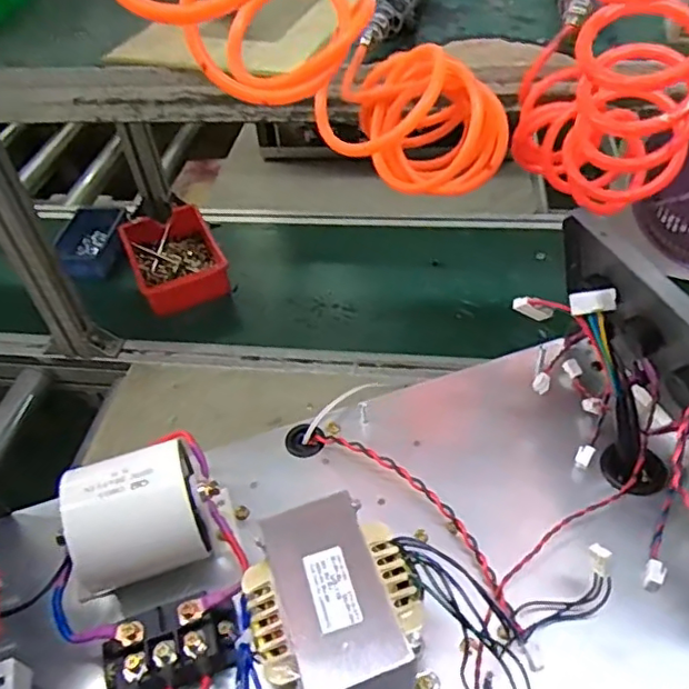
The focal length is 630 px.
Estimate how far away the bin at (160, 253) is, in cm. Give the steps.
Edges: (143, 216), (178, 313)
Real size ≈ 16.7 cm
Size in pixels = √((178 - 143)² + (313 - 216)²) = 103 px
Depth = focal length × real size / size in pixels = 630 × 16.7 / 103 = 102.1 cm
